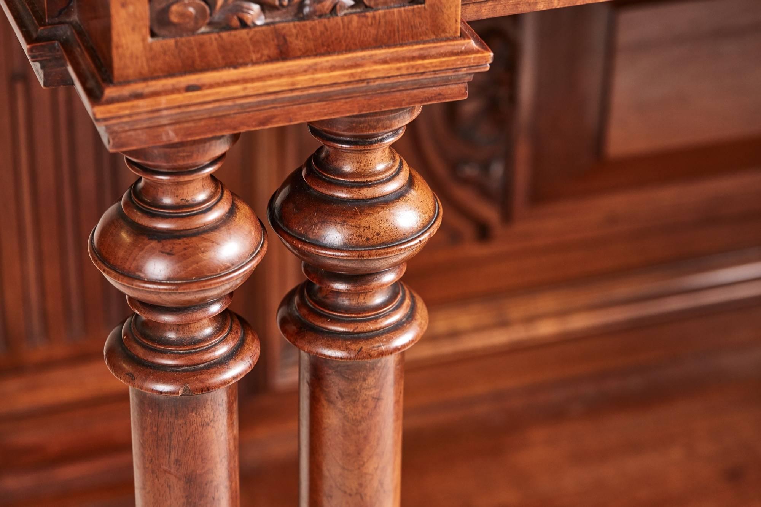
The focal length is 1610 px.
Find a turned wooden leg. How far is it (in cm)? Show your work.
Pixel: (180, 318)
Opposite edges: (177, 145), (186, 504)
Size in pixels = sqrt((186 - 177)**2 + (504 - 145)**2) = 359 px
Physical size ~ 15.5 cm
Depth = focal length * physical size / size in pixels = 1610 * 15.5 / 359 = 69.5 cm
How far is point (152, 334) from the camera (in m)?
0.701
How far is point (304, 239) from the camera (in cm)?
70.1
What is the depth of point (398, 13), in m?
0.651
